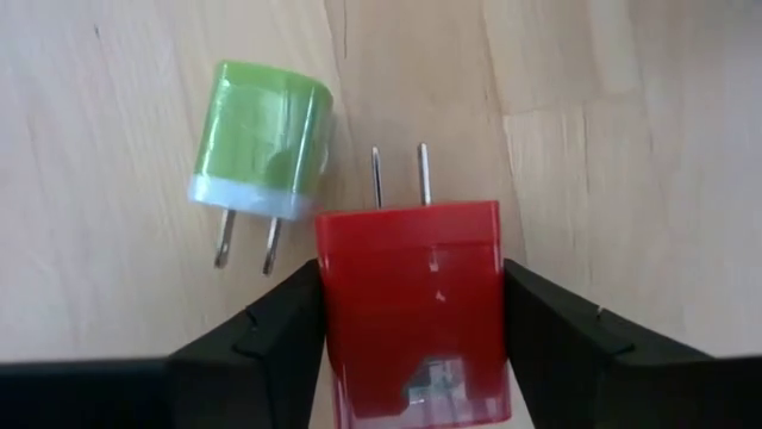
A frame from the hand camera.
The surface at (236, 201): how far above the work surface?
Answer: About 2.9 centimetres.
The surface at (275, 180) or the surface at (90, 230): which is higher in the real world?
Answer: The surface at (275, 180).
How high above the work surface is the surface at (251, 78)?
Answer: About 2.7 centimetres.
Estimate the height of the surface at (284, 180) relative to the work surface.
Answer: About 2.8 centimetres.
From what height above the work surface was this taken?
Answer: About 11.9 centimetres.
